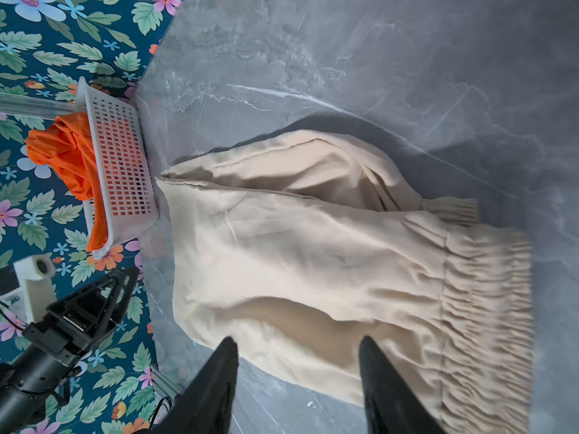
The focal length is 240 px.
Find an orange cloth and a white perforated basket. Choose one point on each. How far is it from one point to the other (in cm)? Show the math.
Orange cloth: at (60, 147), depth ≈ 52.0 cm
White perforated basket: at (113, 116), depth ≈ 54.3 cm
Difference across the image ≈ 12.0 cm
Depth difference = 54.3 - 52.0 = 2.3 cm
Distance = sqrt(difference across the image^2 + depth difference^2) = sqrt(12.0^2 + 2.3^2) = 12.2 cm
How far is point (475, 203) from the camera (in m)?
0.16
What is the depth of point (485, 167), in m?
0.16
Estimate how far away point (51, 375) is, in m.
0.29
